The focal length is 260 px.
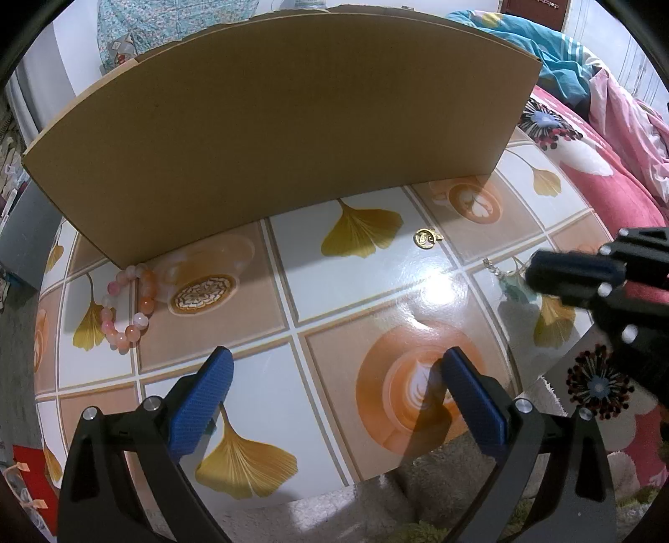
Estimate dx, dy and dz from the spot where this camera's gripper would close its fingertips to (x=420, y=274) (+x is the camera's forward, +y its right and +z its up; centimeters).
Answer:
(0.4, 4.6, 3.9)

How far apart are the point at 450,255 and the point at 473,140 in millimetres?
83

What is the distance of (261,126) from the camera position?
0.310ft

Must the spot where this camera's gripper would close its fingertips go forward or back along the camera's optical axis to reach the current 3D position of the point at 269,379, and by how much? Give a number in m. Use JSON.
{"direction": "back", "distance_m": 0.020}

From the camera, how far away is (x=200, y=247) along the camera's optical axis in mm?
144

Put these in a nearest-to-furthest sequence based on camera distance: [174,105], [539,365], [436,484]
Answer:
[174,105] → [436,484] → [539,365]

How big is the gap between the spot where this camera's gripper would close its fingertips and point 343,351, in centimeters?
1.5

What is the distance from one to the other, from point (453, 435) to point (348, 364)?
6.4 centimetres

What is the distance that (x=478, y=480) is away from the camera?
0.086 meters

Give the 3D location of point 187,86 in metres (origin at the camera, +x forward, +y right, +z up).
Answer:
(0.063, -0.055, 0.073)

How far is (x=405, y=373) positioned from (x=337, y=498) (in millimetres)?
69

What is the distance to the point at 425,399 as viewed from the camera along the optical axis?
0.347 ft

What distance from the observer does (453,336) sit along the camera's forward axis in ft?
0.389

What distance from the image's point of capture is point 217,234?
0.148 metres

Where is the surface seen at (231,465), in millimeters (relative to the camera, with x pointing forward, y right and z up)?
(91, -48, -86)

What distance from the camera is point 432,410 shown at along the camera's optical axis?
0.103 meters

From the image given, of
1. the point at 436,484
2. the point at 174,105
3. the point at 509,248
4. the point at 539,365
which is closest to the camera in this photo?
the point at 174,105

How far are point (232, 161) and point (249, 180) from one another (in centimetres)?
1.6

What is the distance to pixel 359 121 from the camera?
4.22 inches

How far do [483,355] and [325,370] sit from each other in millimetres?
81

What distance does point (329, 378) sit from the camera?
111 mm

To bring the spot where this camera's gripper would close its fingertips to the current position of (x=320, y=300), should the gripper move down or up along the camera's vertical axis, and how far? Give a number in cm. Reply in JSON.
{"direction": "up", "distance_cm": 2.5}

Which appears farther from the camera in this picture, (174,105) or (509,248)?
(509,248)

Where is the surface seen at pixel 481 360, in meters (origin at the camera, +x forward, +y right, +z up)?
(0.112, 0.075, -0.041)

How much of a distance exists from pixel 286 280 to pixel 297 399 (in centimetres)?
6.1

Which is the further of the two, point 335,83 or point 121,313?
point 121,313

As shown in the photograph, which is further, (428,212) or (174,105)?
(428,212)
